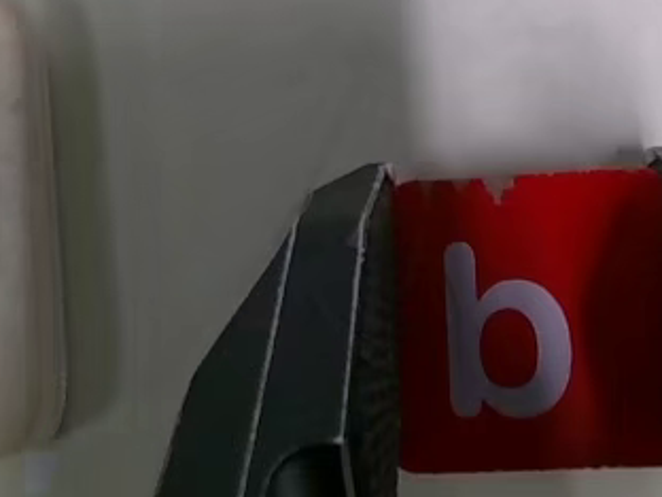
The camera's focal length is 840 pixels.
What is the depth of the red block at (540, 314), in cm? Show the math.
Physical span ~ 3.1 cm
Opposite edges: (535, 177), (547, 468)
Apparent span = sqrt((547 - 535)**2 + (468 - 177)**2) = 291 px
Depth = focal length * physical span / apparent span = 840 * 3.1 / 291 = 8.9 cm
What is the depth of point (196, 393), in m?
0.063
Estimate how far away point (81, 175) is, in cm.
11.0
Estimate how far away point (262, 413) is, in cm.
6.2
